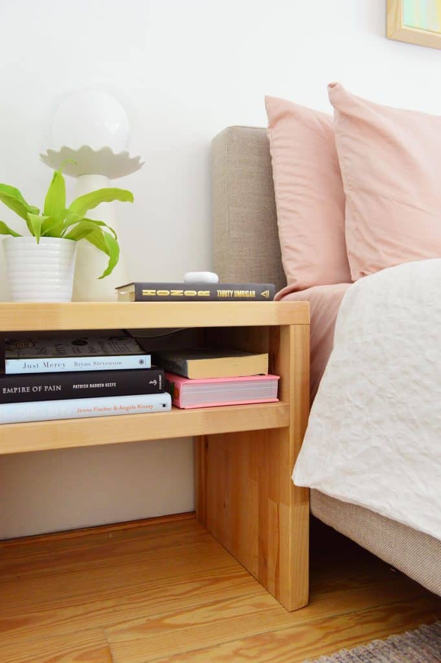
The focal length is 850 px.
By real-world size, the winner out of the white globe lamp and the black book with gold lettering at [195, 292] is the white globe lamp.
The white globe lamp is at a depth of 1.37 m.
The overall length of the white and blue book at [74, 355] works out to 0.20 m.
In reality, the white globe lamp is 0.15 m wide.
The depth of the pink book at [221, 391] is 1.21 m.
